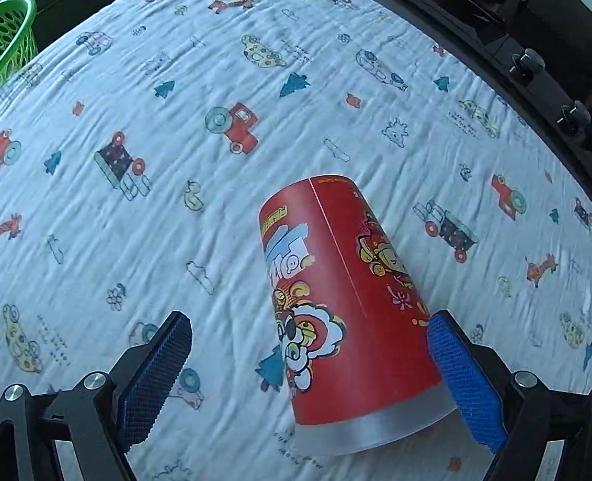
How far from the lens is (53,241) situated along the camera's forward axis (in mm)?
169

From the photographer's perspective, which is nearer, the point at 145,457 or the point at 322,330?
the point at 322,330

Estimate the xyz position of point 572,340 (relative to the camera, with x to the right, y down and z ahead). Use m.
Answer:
(0.257, 0.098, 0.207)

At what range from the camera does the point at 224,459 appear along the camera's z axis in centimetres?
15.2

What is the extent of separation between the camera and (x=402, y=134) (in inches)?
9.17

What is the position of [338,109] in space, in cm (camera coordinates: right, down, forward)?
(3.2, -9.9, 22.9)

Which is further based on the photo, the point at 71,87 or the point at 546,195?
the point at 546,195

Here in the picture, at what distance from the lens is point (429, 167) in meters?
0.227

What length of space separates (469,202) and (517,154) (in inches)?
4.05

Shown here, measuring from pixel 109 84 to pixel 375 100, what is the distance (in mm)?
219

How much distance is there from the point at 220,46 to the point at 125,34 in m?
0.100

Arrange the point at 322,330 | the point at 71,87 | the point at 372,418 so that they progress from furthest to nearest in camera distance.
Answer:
the point at 71,87 > the point at 322,330 > the point at 372,418

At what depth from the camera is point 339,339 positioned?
4.60 inches

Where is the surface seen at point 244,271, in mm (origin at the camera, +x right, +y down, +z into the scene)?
(-30, 18, 185)

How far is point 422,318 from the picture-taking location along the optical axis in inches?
4.90

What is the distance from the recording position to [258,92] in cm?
22.3

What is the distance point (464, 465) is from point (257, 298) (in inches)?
7.60

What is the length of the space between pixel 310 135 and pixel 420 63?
0.157m

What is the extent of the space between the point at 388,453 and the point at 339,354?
0.113 metres

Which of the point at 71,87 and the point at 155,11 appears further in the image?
the point at 155,11

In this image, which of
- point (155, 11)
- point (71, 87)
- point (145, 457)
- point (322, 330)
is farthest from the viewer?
point (155, 11)

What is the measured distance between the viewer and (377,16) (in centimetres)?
28.0

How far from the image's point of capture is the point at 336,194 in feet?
0.485
